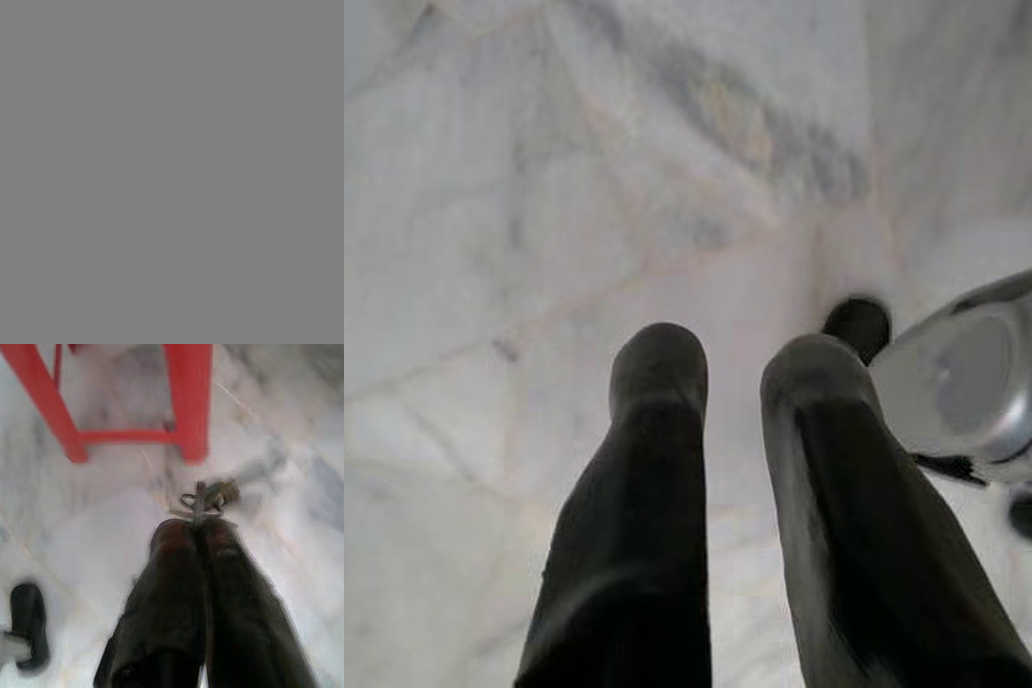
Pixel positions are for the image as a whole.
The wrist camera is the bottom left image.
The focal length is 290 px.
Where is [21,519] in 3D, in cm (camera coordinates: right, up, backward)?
(-35.9, -0.8, -68.3)

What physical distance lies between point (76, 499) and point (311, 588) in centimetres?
58.7

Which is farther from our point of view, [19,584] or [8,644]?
[19,584]

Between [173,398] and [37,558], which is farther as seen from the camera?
[37,558]

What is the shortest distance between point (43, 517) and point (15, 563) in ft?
0.410

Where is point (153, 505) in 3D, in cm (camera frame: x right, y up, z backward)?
(-4.4, 2.6, -68.1)

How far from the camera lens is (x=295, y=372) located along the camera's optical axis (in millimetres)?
731

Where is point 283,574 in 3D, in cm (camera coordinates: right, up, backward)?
(25.6, -13.5, -66.6)

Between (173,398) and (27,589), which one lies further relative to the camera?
(27,589)

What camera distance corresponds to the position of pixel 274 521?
67.8cm

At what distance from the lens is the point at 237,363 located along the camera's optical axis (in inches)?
28.73

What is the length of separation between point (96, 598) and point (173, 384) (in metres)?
0.485

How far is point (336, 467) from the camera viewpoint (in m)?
0.693

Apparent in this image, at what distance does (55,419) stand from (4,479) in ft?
0.954

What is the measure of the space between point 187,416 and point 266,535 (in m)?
0.348

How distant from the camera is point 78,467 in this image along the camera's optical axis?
696mm

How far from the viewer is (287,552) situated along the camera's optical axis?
0.671 meters

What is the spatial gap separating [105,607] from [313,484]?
1.864ft

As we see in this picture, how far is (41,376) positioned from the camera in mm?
407

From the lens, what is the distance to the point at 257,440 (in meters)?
0.701

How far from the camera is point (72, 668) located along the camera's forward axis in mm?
640
